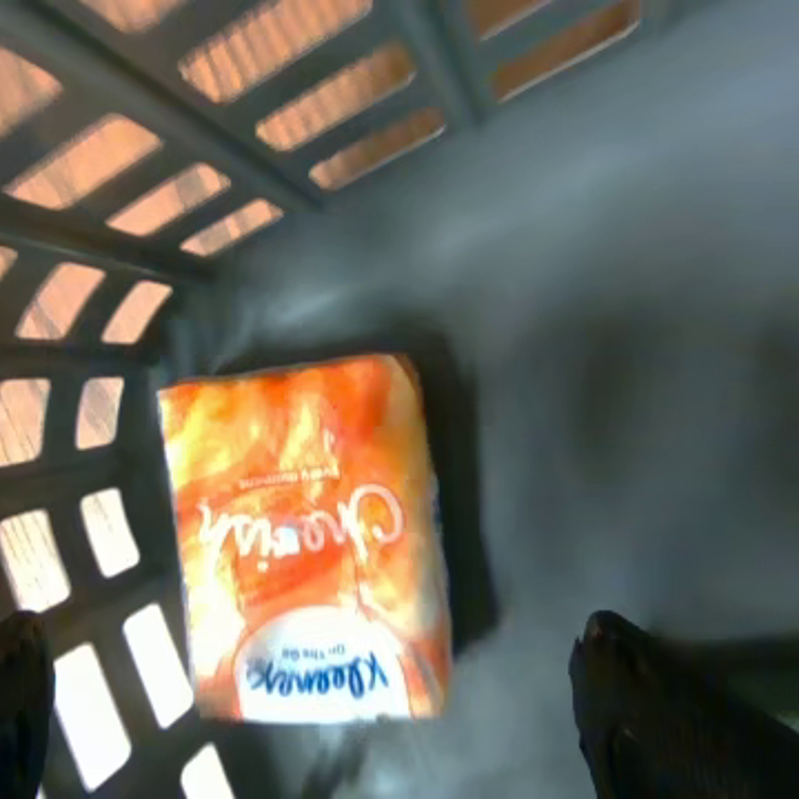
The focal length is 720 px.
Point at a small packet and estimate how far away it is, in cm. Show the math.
Position in the image: (294, 442)
Edges: (288, 372), (330, 723)
Apparent size = √((330 - 288)² + (723 - 372)²) = 354 px
Actual size ≈ 7.3 cm
Depth = focal length × actual size / apparent size = 720 × 7.3 / 354 = 14.8 cm
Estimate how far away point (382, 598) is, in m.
0.143
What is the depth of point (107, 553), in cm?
16.3
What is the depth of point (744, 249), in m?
0.138
